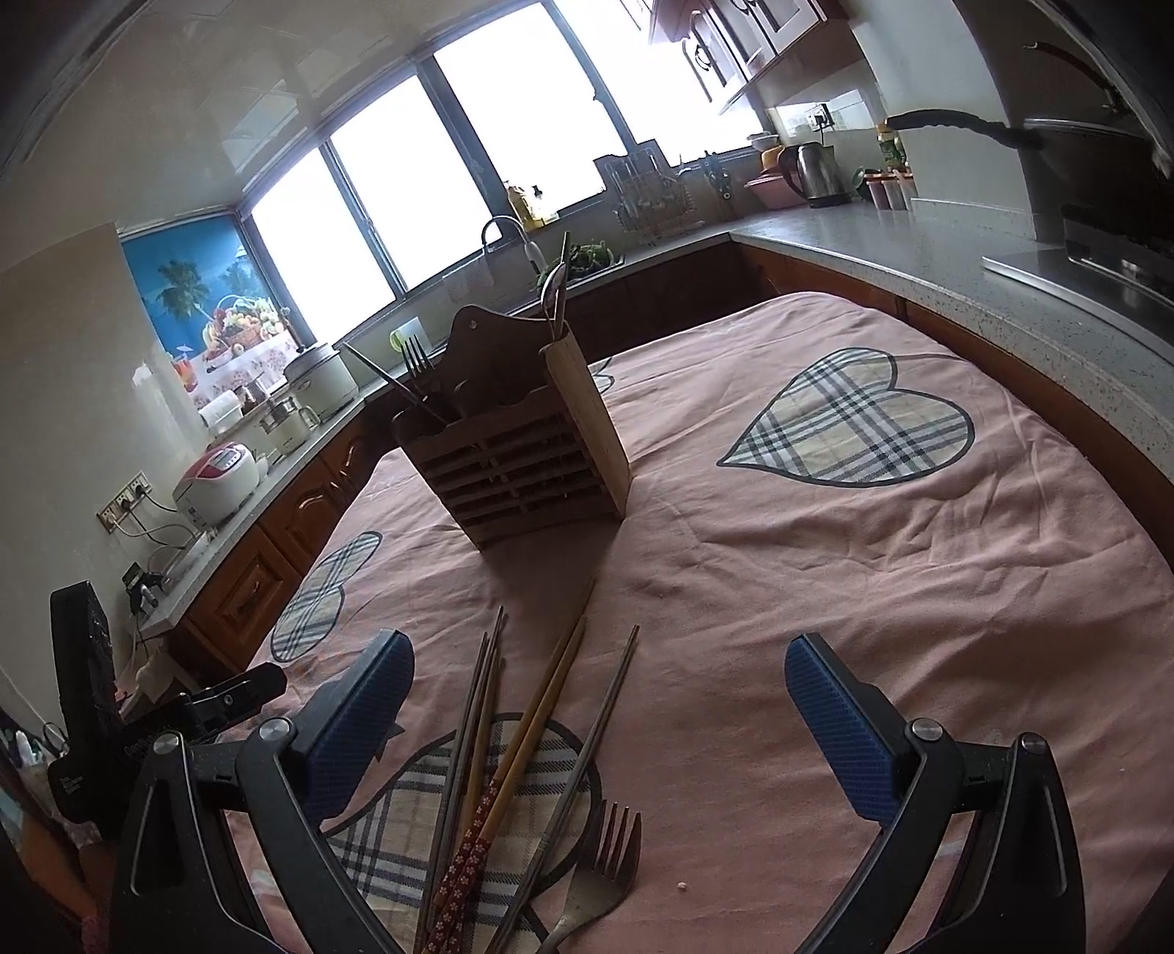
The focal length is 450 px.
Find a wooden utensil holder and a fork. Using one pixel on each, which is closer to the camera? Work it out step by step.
Wooden utensil holder: at (527, 465), depth: about 32.4 cm
Fork: at (605, 869), depth: about 14.2 cm
Depths: 14.2 < 32.4
Answer: fork
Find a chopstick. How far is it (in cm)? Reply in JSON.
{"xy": [593, 740], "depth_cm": 19.6}
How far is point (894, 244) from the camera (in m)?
0.476
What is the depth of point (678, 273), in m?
1.221
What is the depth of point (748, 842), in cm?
13.1
